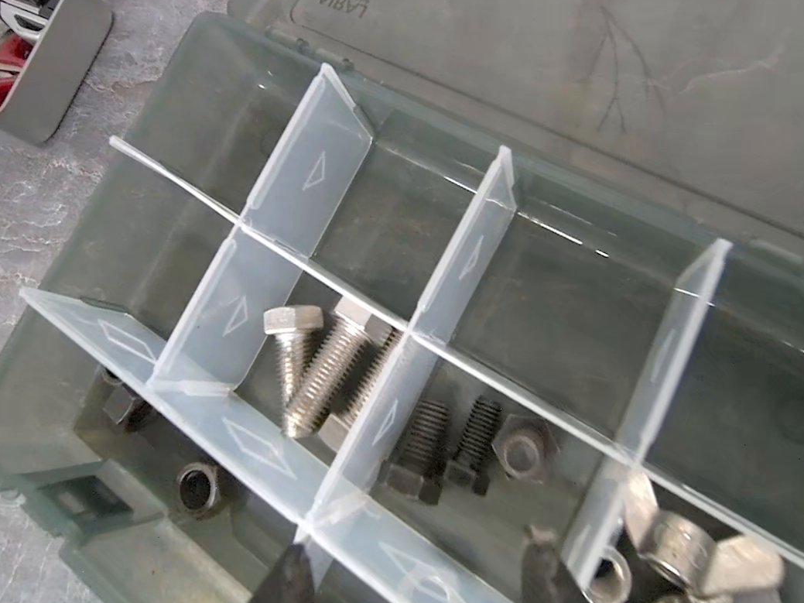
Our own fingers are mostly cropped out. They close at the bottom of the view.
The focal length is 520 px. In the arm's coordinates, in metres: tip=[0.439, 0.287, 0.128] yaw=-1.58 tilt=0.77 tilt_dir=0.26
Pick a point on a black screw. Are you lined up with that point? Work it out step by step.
Black screw: pixel (412, 471)
Going straight down, the gripper lands at: (482, 508)
Gap right in the picture: about -0.022 m
Gap up in the picture: about 0.013 m
Picture right, in the arm's axes = (cos(yaw), sin(yaw)) = (cos(-1.58), sin(-1.58)) = (-0.009, -1.000)
Picture up, in the arm's axes = (-sin(yaw), cos(yaw)) = (1.000, -0.009)
Move = gap right * picture right + gap up * picture up = -0.022 * (-0.009, -1.000) + 0.013 * (1.000, -0.009) = (0.013, 0.022) m
Target = tip + move = (0.439, 0.287) + (0.013, 0.022) = (0.452, 0.309) m
Length of the move = sqrt(0.013^2 + 0.022^2) = 0.026 m
Lined up (within 0.02 m)? 0.026 >= 0.02, so no
